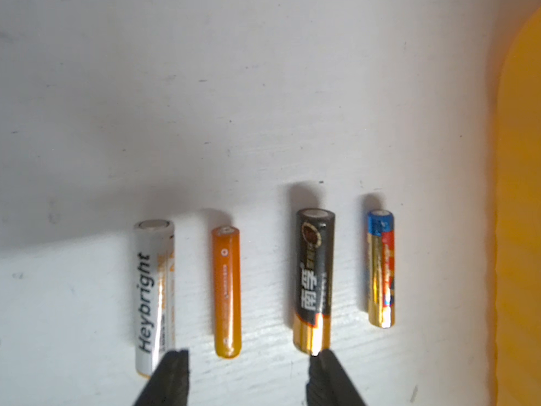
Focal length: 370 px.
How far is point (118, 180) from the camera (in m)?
0.127
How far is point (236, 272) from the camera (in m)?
0.131
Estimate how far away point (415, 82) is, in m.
0.143
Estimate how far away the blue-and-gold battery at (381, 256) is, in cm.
13.8
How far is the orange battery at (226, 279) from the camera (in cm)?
12.6
